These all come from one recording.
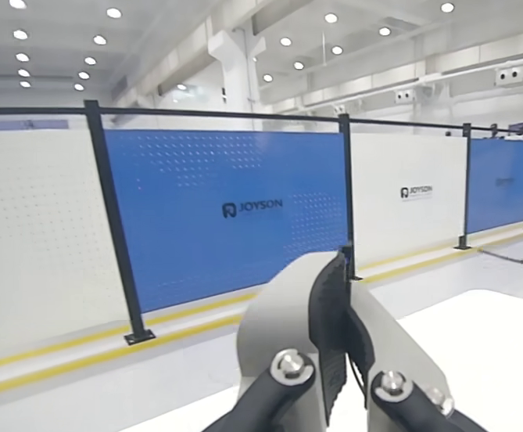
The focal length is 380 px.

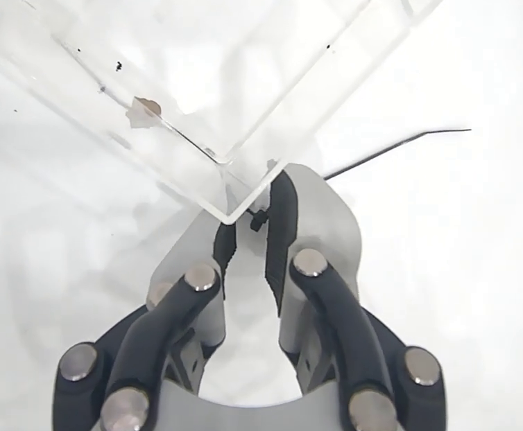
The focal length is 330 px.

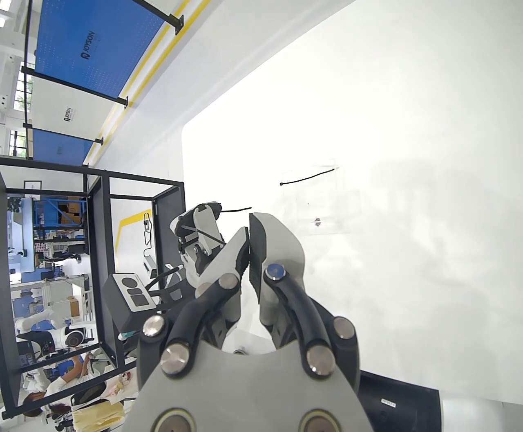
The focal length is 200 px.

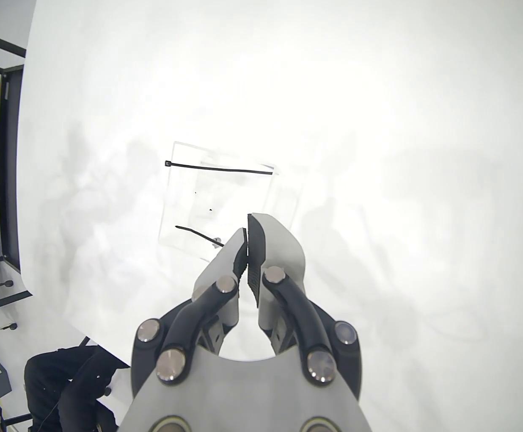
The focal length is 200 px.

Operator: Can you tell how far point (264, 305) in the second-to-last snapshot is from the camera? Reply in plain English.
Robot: That's 0.08 metres.
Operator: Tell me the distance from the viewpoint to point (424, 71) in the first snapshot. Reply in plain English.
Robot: The depth is 5.84 metres.
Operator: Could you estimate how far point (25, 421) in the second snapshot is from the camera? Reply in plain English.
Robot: I'd estimate 0.18 metres.
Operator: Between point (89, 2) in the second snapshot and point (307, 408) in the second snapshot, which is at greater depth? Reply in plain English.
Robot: Point (89, 2) in the second snapshot is deeper.
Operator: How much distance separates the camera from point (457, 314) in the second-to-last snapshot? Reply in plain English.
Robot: The camera is 0.22 metres from point (457, 314) in the second-to-last snapshot.
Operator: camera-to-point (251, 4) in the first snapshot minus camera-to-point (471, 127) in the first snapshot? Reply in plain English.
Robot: My estimate is 2.41 metres.
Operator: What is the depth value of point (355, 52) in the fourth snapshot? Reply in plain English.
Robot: 0.16 metres from the camera.
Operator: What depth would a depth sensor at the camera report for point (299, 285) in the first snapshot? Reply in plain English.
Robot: About 0.10 metres from the camera.
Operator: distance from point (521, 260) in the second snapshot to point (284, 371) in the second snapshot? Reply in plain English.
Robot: About 0.14 metres, straight-line.
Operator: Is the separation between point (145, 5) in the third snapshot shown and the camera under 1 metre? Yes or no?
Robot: No
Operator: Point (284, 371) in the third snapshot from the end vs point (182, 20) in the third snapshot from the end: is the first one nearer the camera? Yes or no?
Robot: No
